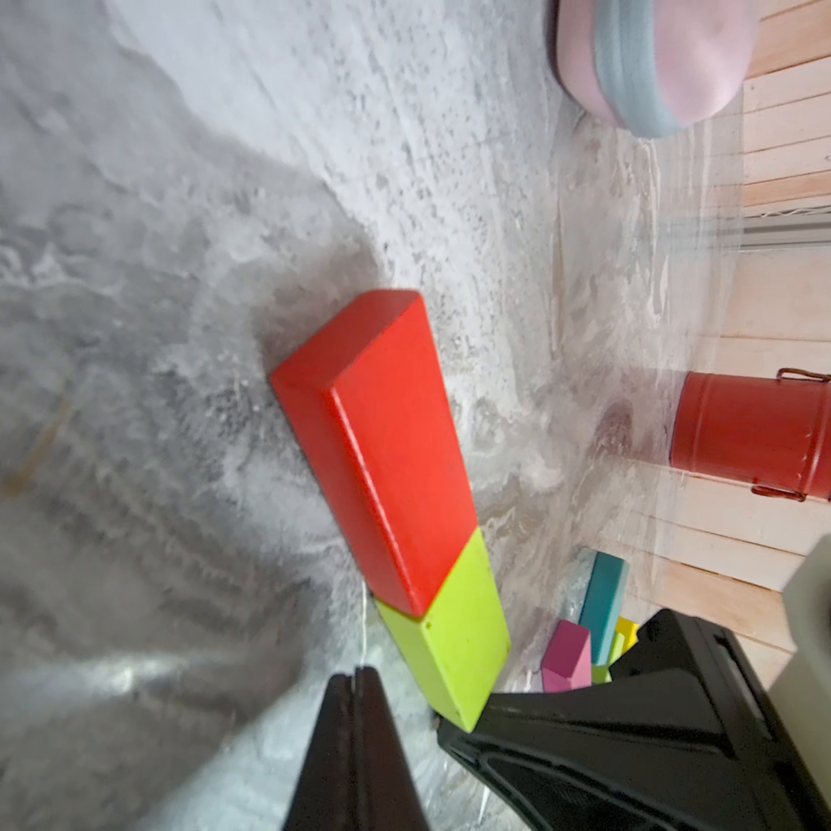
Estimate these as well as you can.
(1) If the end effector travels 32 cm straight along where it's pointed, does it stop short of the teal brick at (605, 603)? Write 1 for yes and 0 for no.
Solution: 0
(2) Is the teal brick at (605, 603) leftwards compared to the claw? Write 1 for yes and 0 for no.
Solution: 0
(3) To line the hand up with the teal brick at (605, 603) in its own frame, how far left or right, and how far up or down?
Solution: right: 14.8 cm, down: 12.2 cm
